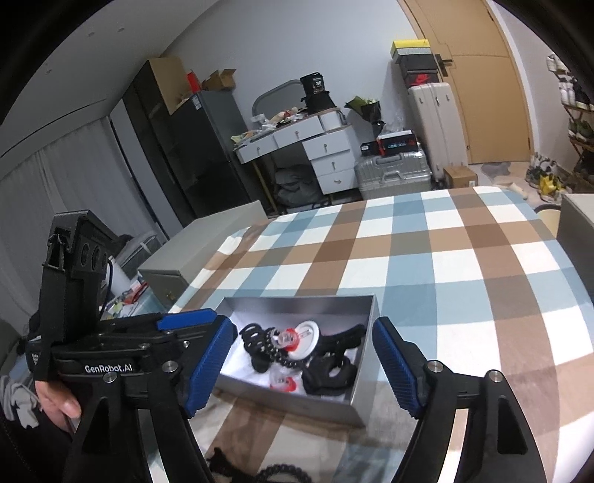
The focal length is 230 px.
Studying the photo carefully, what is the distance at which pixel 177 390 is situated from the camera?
0.062 m

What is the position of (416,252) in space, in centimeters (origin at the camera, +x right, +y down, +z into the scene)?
(15.8, -0.8, 29.4)

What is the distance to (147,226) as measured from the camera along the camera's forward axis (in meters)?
2.758

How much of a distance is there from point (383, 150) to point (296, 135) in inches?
26.17

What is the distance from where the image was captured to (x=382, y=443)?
12.4 cm

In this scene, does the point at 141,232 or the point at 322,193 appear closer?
the point at 322,193

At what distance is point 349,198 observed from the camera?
1.718 m

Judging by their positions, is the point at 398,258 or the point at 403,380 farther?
the point at 398,258

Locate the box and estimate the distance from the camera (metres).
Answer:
(290, 399), 0.139 metres

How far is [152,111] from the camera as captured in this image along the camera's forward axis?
173.9 centimetres

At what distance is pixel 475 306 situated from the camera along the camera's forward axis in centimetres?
18.5

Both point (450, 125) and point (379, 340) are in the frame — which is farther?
point (450, 125)

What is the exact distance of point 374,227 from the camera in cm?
39.2

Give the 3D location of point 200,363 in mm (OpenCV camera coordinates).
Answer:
(-39, 40, 75)

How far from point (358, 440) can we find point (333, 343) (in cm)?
8.6

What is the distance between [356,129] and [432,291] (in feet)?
6.054

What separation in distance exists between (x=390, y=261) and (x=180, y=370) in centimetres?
28.8

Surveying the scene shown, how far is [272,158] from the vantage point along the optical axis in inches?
82.87
